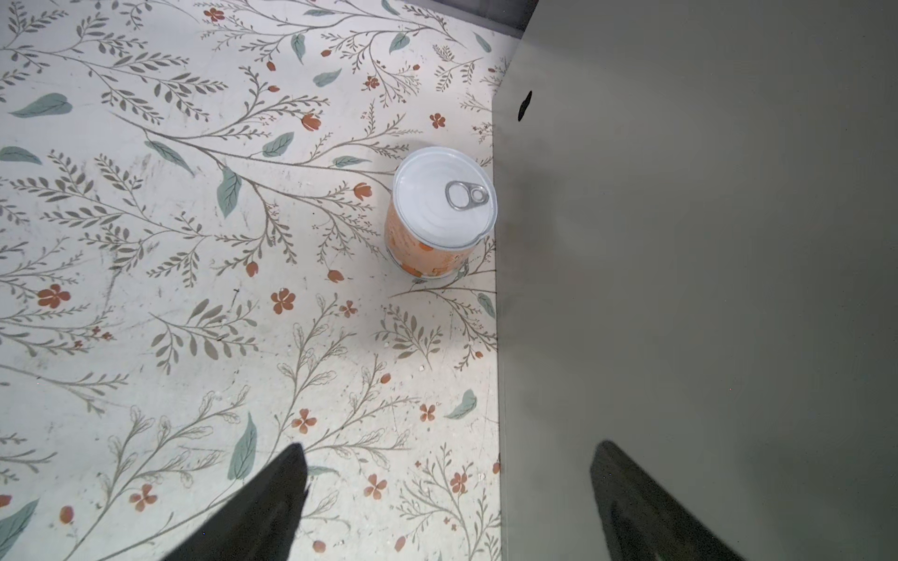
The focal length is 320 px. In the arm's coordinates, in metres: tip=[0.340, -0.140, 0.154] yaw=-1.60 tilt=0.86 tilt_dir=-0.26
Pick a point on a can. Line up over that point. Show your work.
Can: at (444, 209)
Going straight down, the gripper lands at: (394, 432)
Error right in the image ~ 0.019 m
Error up in the image ~ 0.134 m
Image right, in the arm's axes = (cos(yaw), sin(yaw)) = (cos(-1.60), sin(-1.60)) = (-0.029, -1.000)
Image up, in the arm's axes = (-sin(yaw), cos(yaw)) = (1.000, -0.029)
Move = error right * image right + error up * image up = 0.019 * (-0.029, -1.000) + 0.134 * (1.000, -0.029) = (0.133, -0.023) m
Goal = tip + move = (0.340, -0.140) + (0.133, -0.023) = (0.473, -0.163) m
Distance to move = sqrt(0.133**2 + (-0.023)**2) = 0.135 m
Lined up already (within 0.02 m)? 0.135 >= 0.02, so no
